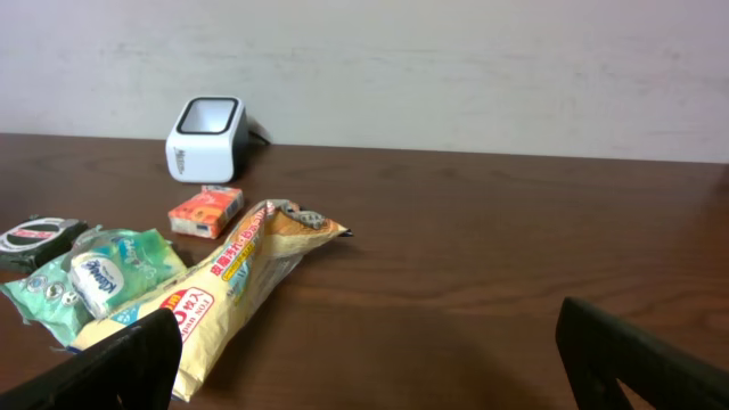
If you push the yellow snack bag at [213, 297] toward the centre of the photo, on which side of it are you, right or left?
left
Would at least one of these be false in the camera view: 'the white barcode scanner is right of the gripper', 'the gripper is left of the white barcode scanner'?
yes
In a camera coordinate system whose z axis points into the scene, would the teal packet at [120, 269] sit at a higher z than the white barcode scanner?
no
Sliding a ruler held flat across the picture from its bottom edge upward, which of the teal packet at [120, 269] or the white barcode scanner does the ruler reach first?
the teal packet
